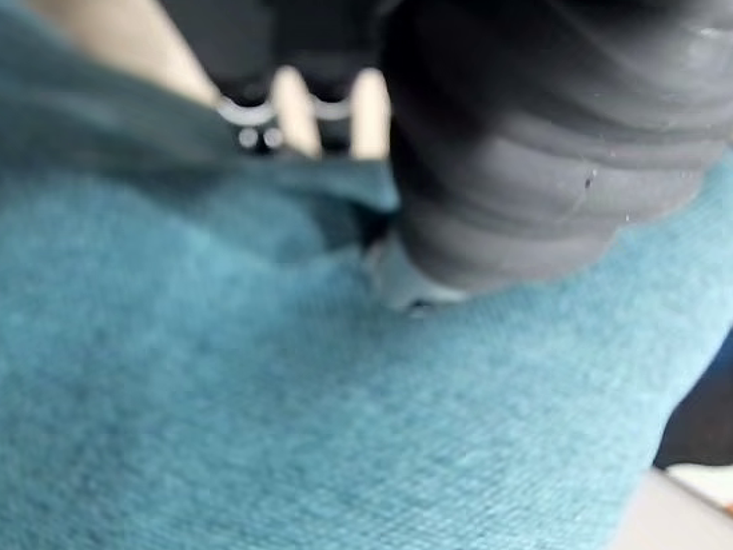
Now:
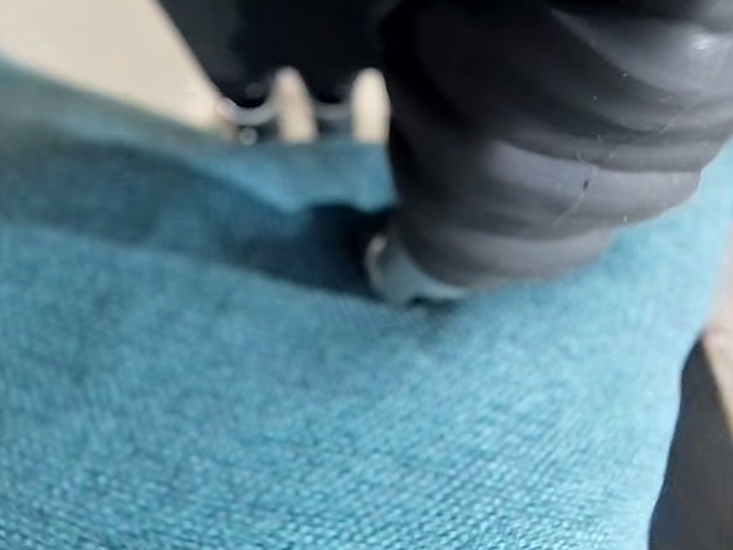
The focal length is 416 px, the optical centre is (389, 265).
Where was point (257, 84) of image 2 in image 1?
on the gripper
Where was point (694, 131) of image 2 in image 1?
on the gripper
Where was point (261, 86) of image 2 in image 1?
on the gripper
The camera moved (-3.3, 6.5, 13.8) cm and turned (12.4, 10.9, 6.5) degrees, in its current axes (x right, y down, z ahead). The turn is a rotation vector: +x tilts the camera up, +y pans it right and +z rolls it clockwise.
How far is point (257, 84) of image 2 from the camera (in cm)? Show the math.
Same point in image 1: it moves with the camera, so can't triangulate
Depth by eye: about 10.5 cm
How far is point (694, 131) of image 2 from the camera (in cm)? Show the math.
Same point in image 1: it moves with the camera, so can't triangulate
Depth by eye: about 5.2 cm
